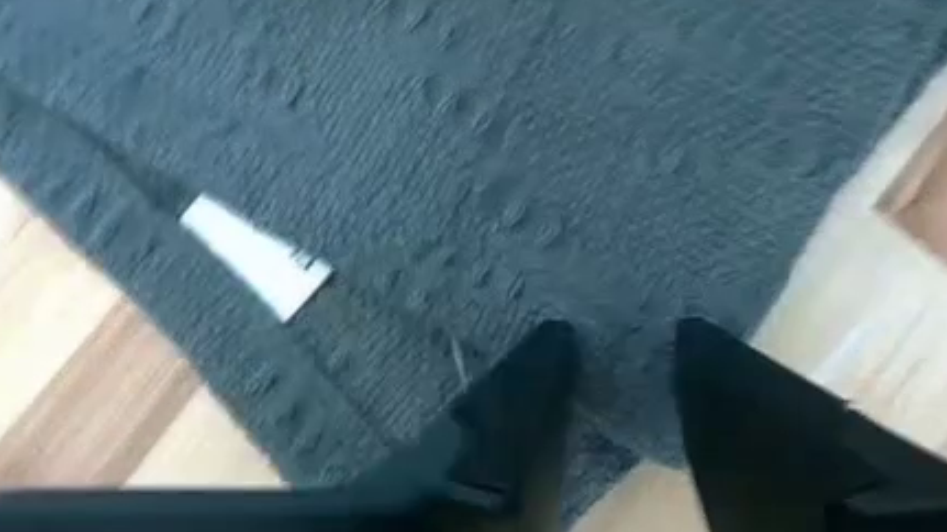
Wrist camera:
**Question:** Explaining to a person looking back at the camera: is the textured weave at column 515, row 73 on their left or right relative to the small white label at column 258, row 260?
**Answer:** Left

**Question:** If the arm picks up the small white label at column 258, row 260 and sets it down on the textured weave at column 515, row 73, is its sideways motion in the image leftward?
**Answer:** No

